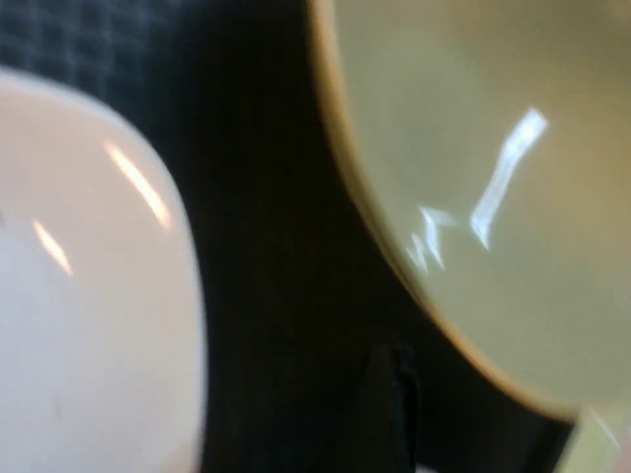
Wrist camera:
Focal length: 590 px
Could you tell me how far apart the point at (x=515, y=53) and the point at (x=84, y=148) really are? 195 millimeters
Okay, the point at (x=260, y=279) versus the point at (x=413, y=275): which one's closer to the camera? the point at (x=413, y=275)
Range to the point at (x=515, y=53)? 268 millimeters
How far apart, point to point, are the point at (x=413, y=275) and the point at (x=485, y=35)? 142 millimeters
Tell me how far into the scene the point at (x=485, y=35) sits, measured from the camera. 263 millimeters
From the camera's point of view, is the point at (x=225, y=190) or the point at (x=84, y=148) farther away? the point at (x=225, y=190)
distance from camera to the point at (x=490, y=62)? 267 millimeters
